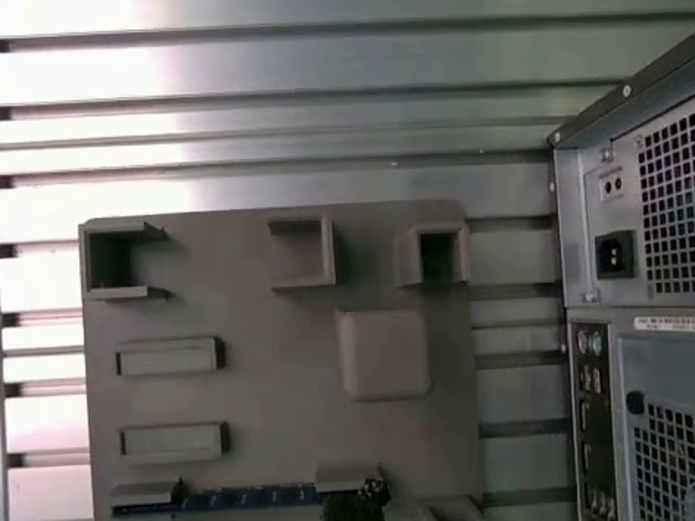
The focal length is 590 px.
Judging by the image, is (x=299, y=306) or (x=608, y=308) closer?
(x=608, y=308)

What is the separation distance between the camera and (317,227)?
1.035 feet

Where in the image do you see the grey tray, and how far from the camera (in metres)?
(276, 401), 0.320 metres

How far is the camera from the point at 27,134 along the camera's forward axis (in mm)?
330

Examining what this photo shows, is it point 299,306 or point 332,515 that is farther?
point 299,306

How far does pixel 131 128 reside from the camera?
334 millimetres

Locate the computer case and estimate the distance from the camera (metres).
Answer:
(686,373), 0.233 metres

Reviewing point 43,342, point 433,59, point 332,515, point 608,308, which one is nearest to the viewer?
point 332,515

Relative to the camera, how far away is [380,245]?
1.092 ft

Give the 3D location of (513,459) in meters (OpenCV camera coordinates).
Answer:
(0.095, 0.115, 0.335)

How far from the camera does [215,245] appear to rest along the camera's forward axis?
0.325 meters

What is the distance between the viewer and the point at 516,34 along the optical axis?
35.6 centimetres

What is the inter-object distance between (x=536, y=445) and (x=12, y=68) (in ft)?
1.227

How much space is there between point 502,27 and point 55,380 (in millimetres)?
334

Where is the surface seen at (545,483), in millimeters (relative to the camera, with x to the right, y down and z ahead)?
(114, 129, 335)

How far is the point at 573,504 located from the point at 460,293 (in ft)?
0.457

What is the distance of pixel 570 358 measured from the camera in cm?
33.2

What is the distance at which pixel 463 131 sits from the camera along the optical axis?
13.73 inches

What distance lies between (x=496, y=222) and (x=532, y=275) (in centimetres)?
3.7
